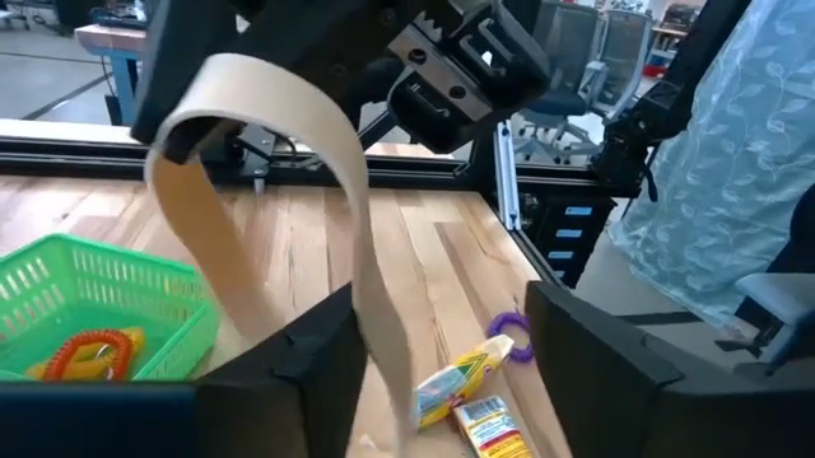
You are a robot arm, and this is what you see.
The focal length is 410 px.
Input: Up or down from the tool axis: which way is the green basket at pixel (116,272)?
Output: Move the gripper down.
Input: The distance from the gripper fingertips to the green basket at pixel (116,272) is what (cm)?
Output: I estimate 31.0 centimeters.
